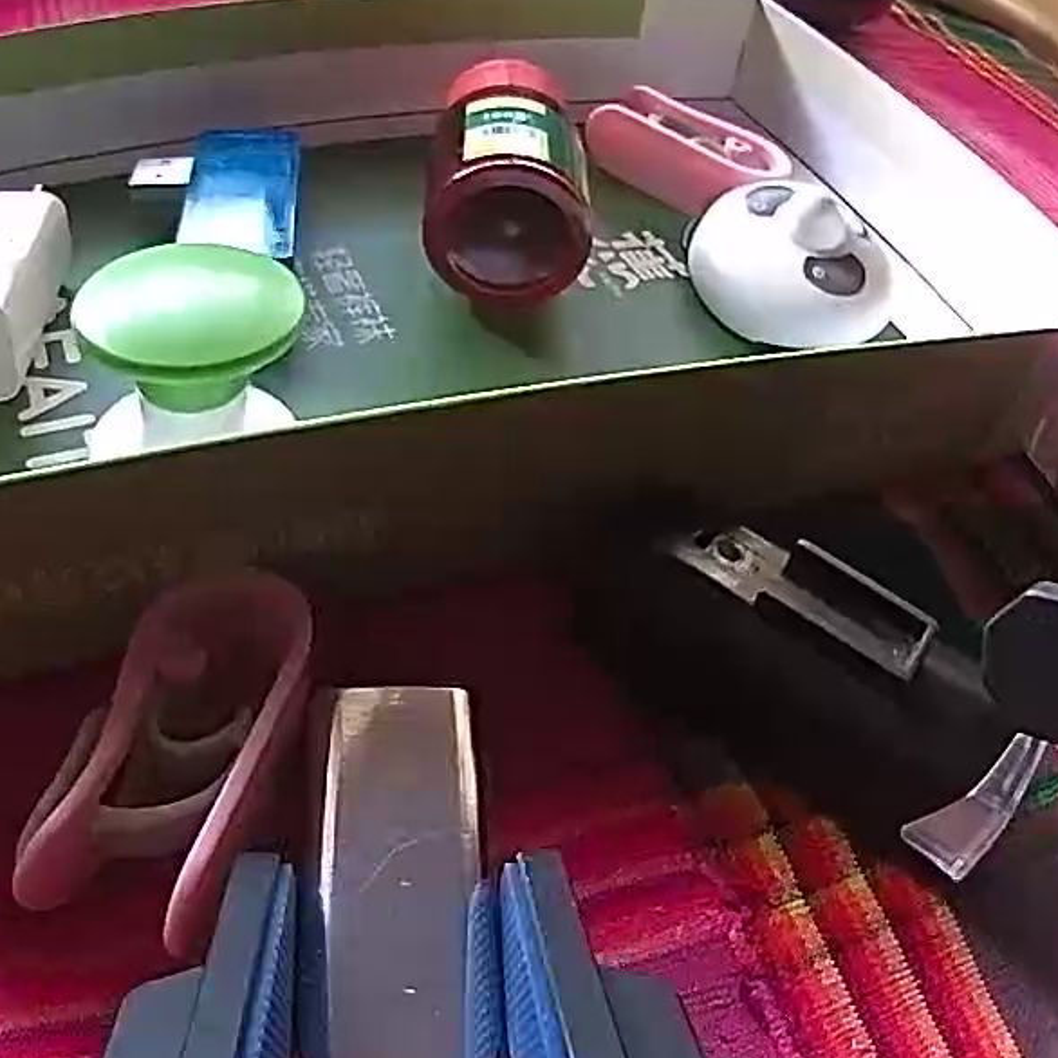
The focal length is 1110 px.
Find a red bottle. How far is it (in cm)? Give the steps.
Pixel: (506, 190)
Edge pixels: (426, 191), (587, 191)
Apparent size = 587 - 426 = 161 px
Physical size: about 2.9 cm
Distance from the camera = focal length * physical size / apparent size = 1110 * 2.9 / 161 = 20.0 cm
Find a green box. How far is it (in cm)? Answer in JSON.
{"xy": [389, 535], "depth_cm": 14.9}
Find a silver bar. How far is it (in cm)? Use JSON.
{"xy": [389, 872], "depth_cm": 12.0}
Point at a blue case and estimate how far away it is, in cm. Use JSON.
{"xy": [242, 190], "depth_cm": 20.1}
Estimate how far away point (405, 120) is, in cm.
25.2
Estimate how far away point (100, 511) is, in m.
0.13
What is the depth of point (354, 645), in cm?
15.7
